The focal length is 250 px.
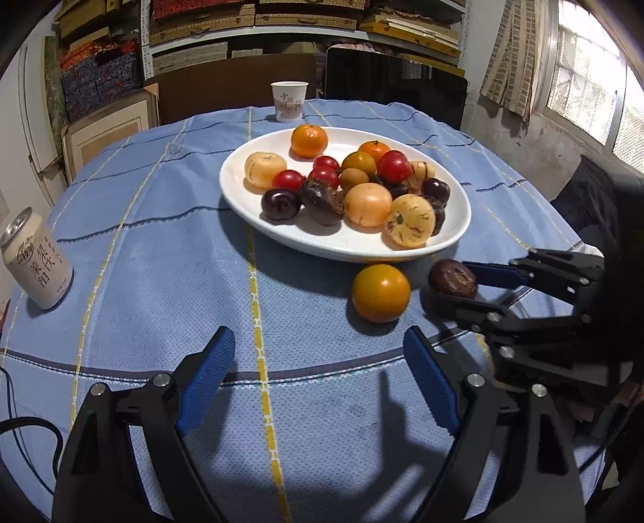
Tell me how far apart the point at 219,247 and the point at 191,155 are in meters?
0.23

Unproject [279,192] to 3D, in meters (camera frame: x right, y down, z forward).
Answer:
(-0.032, -0.059, 0.192)

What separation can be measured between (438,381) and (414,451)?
69 mm

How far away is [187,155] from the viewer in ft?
1.06

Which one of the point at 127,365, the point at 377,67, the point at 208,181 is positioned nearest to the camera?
the point at 127,365

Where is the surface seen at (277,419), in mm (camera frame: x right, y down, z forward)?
(-23, 85, 116)

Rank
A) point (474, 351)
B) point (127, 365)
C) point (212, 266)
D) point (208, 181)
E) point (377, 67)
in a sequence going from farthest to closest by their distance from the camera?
point (377, 67) > point (208, 181) > point (212, 266) > point (474, 351) > point (127, 365)

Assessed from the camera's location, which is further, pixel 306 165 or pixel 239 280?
pixel 306 165

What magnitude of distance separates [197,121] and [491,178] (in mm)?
619

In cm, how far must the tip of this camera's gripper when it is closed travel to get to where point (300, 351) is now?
2.6

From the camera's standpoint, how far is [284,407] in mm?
122

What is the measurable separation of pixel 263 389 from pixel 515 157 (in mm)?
1739

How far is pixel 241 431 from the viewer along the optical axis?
108 mm

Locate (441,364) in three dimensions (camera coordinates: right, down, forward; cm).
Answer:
(4.8, 3.8, 8.2)

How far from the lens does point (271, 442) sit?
0.349ft

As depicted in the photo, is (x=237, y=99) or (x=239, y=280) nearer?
(x=239, y=280)

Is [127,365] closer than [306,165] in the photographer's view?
Yes

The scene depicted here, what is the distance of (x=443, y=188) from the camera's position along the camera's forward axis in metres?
0.23

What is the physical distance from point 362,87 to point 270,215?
1274 millimetres

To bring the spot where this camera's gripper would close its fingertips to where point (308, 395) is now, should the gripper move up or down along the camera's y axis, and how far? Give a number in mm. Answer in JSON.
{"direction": "down", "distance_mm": 39}

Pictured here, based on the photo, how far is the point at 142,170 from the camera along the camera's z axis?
0.30 meters

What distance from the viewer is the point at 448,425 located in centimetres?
6.1

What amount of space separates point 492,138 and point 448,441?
1802 millimetres

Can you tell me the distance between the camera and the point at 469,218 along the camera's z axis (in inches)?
7.61

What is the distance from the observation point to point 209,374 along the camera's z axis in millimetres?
84

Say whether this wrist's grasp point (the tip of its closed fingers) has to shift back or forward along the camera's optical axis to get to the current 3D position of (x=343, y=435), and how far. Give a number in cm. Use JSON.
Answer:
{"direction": "back", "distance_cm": 1.8}

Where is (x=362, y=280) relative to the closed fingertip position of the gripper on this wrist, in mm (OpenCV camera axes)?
(27, -25, 20)
